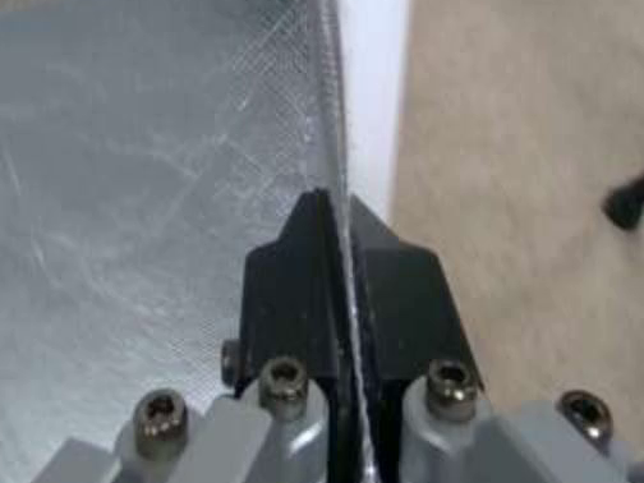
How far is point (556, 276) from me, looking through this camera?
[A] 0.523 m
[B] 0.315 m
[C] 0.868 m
A
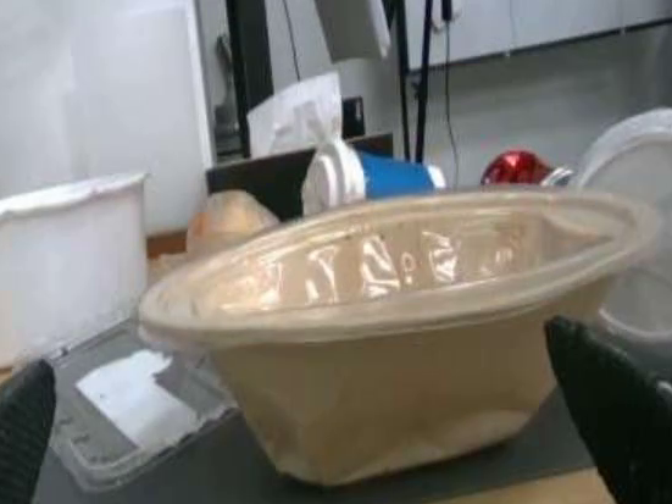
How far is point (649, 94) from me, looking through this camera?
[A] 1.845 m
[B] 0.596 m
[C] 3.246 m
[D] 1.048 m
C
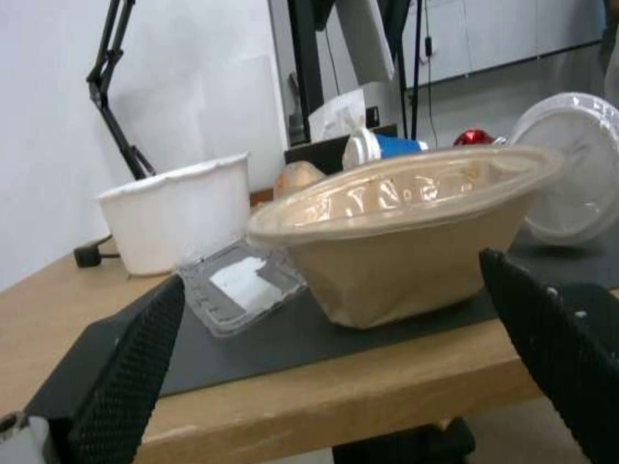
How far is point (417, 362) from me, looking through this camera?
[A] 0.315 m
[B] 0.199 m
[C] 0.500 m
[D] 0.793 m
B
